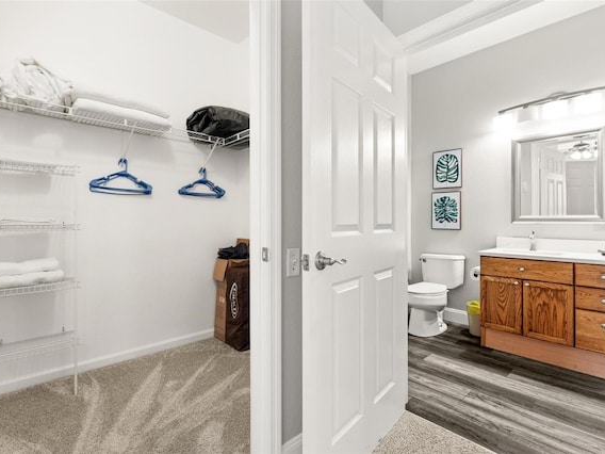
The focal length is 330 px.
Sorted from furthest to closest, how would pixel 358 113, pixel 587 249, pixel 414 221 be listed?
pixel 414 221
pixel 587 249
pixel 358 113

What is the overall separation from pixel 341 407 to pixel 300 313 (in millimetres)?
396

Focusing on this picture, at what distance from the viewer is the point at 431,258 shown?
3557mm

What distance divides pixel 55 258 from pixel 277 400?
1.84 metres

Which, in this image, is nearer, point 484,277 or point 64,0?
point 64,0

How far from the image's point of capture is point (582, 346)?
2.42 m

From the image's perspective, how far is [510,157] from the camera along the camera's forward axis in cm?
323

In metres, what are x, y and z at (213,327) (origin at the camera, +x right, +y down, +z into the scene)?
(-0.81, 0.92, 3.00)

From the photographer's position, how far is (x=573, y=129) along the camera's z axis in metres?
2.93

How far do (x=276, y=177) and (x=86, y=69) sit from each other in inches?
75.8

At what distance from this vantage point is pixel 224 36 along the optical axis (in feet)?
9.85

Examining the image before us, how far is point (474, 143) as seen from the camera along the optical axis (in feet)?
11.3

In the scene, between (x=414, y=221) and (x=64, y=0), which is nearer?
(x=64, y=0)

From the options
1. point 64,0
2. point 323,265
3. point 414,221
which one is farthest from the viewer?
point 414,221

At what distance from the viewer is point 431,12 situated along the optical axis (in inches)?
73.0

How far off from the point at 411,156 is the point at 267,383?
332cm

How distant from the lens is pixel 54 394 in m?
1.99

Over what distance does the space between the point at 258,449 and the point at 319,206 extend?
1.02m

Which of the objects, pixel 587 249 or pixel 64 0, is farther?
pixel 587 249

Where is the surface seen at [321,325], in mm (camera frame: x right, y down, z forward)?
(64, 348, 1180)

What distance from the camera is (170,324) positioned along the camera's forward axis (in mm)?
2741

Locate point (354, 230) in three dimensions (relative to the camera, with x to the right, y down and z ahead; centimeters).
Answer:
(21, 2, 139)

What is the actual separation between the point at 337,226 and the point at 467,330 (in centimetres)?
272
